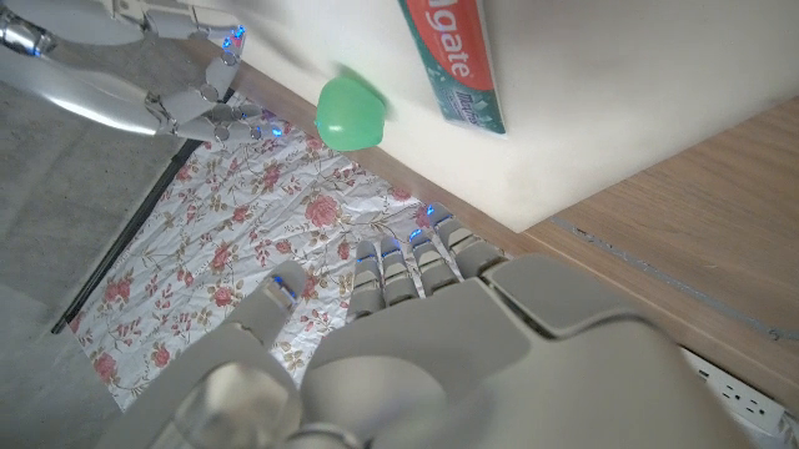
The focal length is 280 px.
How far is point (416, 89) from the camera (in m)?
0.253
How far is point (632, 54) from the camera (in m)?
0.127
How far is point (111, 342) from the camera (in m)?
0.778
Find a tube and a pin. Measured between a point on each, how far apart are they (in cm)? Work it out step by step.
Tube: at (456, 62), depth ≈ 15.7 cm
Pin: at (350, 112), depth ≈ 28.7 cm
Difference across the image ≈ 8.4 cm
Depth difference = 28.7 - 15.7 = 13.0 cm
Distance = √(difference across the image² + depth difference²) = √(8.4² + 13.0²) = 15.5 cm
